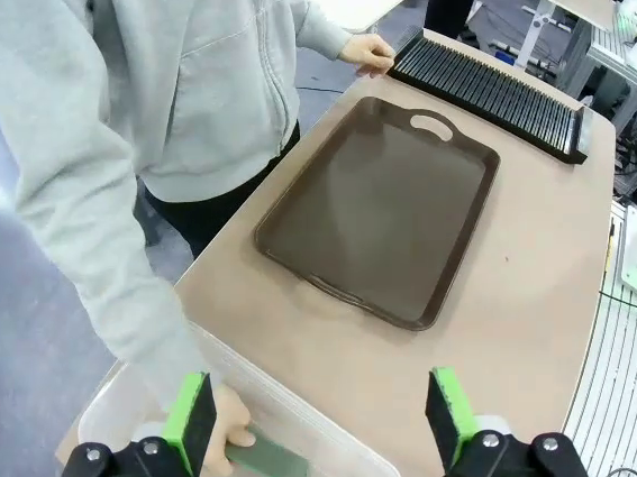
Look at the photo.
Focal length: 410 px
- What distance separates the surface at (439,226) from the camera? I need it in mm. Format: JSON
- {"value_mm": 626}
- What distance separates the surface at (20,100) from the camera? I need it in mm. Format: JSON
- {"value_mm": 270}
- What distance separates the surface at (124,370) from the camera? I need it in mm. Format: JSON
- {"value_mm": 399}
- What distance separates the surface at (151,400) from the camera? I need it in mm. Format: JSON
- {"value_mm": 473}
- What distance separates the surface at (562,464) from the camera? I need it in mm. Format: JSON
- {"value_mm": 77}
